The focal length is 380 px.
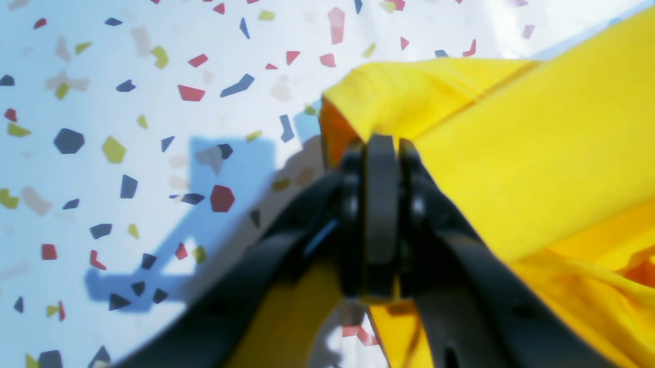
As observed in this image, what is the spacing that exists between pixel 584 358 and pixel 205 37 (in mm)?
222

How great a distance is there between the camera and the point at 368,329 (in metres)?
0.19

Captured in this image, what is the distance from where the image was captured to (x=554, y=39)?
0.658 ft

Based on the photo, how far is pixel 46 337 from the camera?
0.669ft

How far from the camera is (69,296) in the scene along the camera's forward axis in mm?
206

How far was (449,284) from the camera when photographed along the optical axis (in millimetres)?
76

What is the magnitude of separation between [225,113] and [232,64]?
1.08 inches

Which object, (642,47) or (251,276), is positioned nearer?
(251,276)

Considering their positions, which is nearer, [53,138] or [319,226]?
[319,226]

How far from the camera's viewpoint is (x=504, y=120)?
0.17m

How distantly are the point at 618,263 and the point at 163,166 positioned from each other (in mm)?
242

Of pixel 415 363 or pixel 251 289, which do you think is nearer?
pixel 251 289

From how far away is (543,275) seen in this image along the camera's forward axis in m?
0.17

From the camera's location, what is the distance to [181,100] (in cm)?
21.3

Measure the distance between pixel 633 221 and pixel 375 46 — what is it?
16.5cm

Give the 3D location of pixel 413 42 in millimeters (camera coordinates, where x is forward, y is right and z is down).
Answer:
(207, 49, -79)

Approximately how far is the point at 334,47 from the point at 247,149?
0.241 ft

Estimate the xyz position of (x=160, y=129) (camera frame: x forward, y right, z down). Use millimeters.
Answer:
(212, -86, -28)

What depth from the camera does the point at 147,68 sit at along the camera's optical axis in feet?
0.71

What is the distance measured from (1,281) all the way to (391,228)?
0.709 ft

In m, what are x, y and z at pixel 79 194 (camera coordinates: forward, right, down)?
(0.211, -0.126, 0.005)
